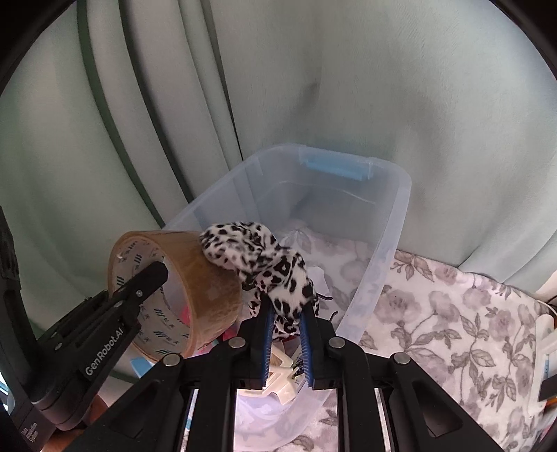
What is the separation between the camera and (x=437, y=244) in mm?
242

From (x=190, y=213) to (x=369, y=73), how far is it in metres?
0.236

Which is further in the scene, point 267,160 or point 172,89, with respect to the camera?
point 267,160

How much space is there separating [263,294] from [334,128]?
8.60 inches

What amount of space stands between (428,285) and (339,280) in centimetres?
13.0

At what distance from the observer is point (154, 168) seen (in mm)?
210

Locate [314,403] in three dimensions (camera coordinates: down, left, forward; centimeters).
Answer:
(9.0, -2.0, 9.3)

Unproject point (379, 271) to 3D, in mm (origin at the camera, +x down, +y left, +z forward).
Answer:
(22, -70, 137)

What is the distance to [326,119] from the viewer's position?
8.95 inches

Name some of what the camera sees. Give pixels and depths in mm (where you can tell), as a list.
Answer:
- floral cloth (453, 323): 192 mm
- blue latch (336, 167): 241 mm
- black-and-white spotted scrunchie (261, 257)
- cream hair clip (282, 379): 144 mm
- pale green curtain (418, 104): 150 mm

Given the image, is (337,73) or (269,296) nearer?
(269,296)

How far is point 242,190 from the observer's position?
0.245m

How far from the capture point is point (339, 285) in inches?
10.30

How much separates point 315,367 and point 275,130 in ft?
0.865

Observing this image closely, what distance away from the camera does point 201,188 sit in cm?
26.9

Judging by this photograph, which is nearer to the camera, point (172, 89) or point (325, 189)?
point (172, 89)

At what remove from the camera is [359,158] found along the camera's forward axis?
0.721 feet

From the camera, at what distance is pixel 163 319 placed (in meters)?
0.155
